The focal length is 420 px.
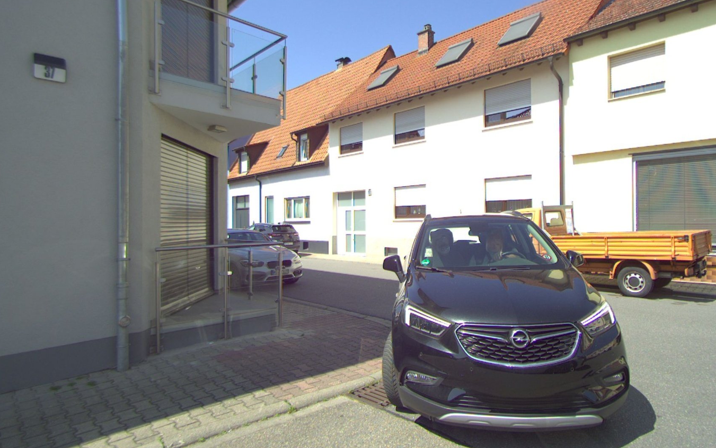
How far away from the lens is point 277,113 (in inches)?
236

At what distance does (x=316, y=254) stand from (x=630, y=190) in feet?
41.3

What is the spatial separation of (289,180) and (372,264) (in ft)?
34.0

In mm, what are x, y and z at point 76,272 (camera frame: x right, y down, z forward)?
(-2833, 463, 4316)

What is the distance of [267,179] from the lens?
2505 cm

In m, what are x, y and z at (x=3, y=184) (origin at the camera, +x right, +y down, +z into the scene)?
(-3.25, -0.35, 3.94)

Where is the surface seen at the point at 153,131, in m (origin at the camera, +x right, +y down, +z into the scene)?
(-2.45, -1.06, 5.08)

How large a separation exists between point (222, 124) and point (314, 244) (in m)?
15.7

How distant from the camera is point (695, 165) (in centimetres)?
1008

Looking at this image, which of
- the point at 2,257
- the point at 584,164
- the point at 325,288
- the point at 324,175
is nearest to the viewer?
the point at 2,257

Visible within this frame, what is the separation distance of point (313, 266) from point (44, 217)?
376 inches

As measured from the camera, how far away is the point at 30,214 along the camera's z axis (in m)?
4.07

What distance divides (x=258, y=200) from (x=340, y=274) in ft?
50.5

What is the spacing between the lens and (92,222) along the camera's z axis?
439 cm

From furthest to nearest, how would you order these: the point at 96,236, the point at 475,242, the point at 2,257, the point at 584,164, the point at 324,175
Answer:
the point at 324,175 > the point at 584,164 > the point at 475,242 > the point at 96,236 > the point at 2,257

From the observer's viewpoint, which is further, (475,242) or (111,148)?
(475,242)

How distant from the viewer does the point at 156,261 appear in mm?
5249

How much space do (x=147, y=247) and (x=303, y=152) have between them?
18.5 m

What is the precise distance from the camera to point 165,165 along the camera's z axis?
5.62 m

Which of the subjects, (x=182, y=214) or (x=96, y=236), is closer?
(x=96, y=236)

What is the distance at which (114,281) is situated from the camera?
4.44 metres

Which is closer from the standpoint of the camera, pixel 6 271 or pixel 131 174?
pixel 6 271

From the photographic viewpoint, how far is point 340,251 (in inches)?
798
